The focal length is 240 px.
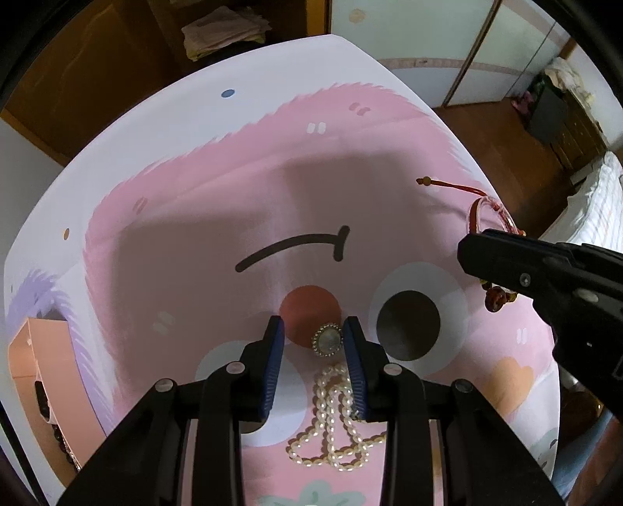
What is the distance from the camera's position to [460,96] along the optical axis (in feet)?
2.921

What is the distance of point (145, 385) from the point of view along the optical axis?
12.0 centimetres

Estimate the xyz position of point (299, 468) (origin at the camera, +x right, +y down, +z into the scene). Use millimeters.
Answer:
(-6, 127, 109)

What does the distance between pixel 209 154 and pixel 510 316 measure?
0.251 m

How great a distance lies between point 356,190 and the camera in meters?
0.144

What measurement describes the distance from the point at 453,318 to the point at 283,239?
115 mm

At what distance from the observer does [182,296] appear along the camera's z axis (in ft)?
0.434

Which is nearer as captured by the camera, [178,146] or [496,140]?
[178,146]

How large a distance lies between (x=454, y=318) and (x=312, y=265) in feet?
0.311

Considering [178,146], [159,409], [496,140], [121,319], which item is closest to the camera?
[159,409]

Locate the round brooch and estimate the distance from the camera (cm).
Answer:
[328,339], 12.5 cm

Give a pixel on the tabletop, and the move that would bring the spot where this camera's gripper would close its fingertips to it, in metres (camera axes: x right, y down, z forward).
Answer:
(194,117), offset (-0.100, -0.163, 0.031)

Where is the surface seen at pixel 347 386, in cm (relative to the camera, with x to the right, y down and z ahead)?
(2.1, 6.8, 12.0)

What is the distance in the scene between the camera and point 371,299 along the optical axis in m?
0.131

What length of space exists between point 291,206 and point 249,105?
105mm

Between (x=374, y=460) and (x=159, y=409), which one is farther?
(x=374, y=460)

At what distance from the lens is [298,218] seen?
0.462 ft

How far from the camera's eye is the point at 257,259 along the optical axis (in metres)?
0.136

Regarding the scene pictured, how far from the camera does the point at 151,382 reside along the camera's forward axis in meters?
0.120
